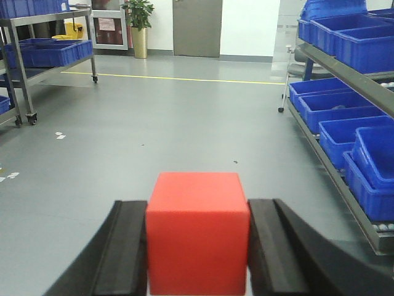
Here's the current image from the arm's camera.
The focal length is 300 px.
Q1. How far does the red block at column 198, row 237 lie from the point of view of this shot?
A1. Looks like 10cm.

Q2. Is it the floor at column 184, row 111 or point column 167, row 95 that's farther from the camera?
A2. Point column 167, row 95 sits farther back.

Q3. Compute the depth of point column 267, row 139 in camera coordinates.
A3. 248cm, roughly.

Q4. Depth check: which is nearer the camera, point column 342, row 25 or point column 39, row 62?
A4. Point column 342, row 25 is nearer.

Q5. distance from camera to point column 375, row 220?
A5. It's 127cm away.

Q6. From this vantage point, how far off is point column 152, row 159?
A6. About 215cm.

Q7. Let me know the depth of point column 283, row 193.
A7. 181cm, roughly.

